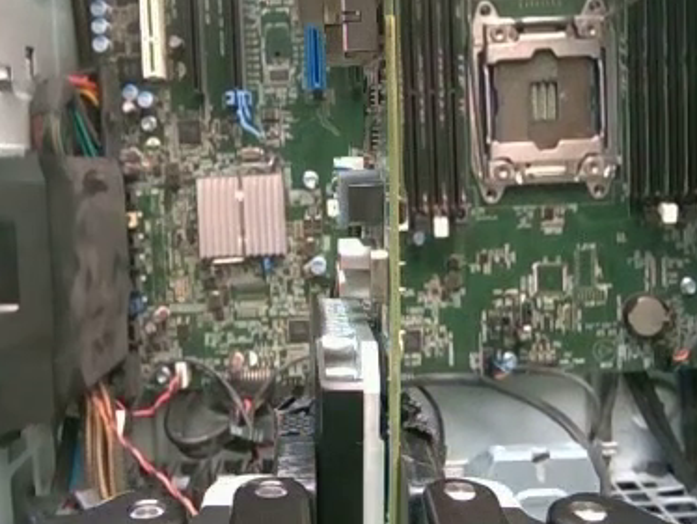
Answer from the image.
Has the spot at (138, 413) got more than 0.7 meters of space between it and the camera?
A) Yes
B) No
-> B)
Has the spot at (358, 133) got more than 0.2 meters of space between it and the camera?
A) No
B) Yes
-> B)
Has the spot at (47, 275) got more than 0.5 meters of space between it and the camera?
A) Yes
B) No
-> B)
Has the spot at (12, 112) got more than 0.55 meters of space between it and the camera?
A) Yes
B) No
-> B)
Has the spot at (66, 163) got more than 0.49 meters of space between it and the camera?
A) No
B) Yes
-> A)
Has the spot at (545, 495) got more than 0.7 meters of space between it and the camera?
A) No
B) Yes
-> A)
